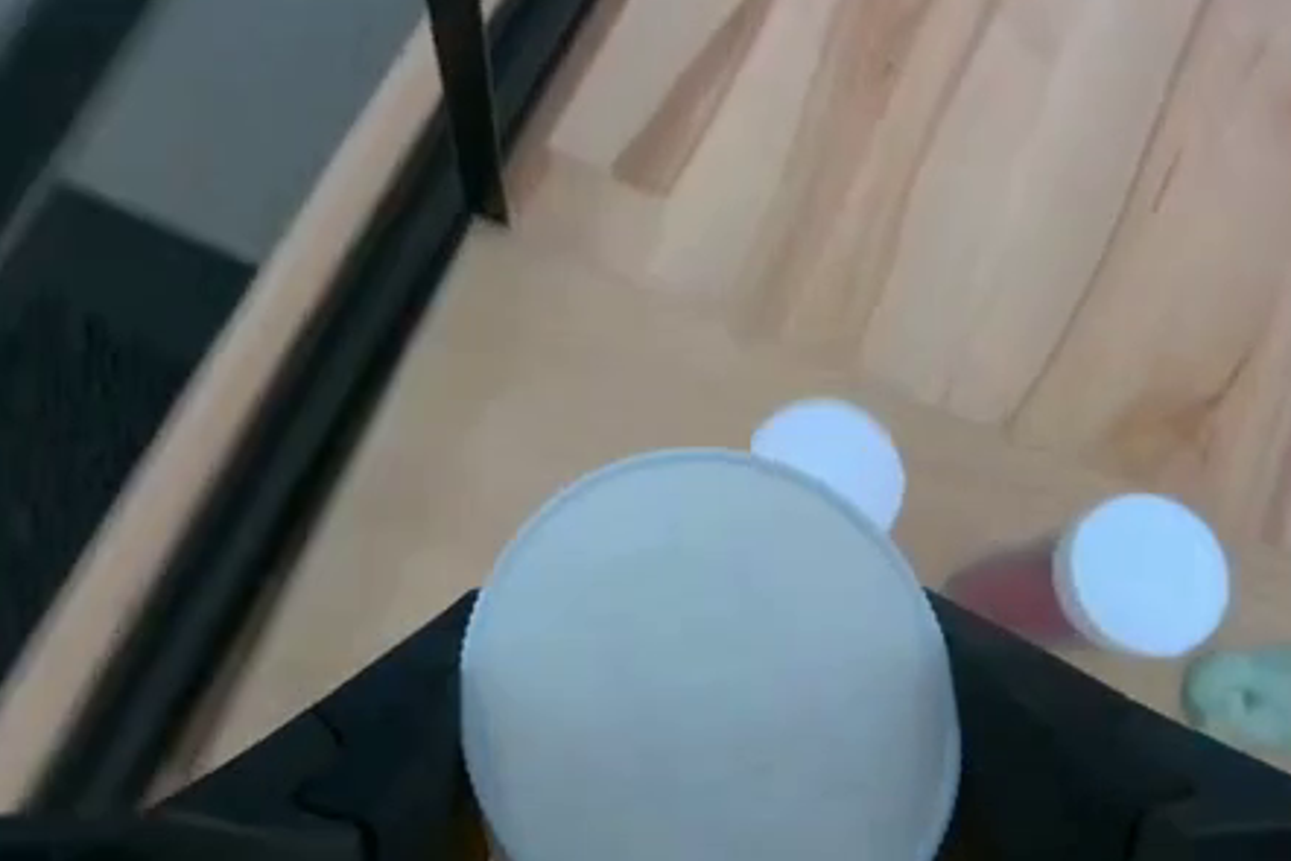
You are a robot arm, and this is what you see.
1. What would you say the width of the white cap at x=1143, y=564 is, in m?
Just about 0.028 m.
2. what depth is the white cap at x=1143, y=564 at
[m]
Estimated at 0.152 m.
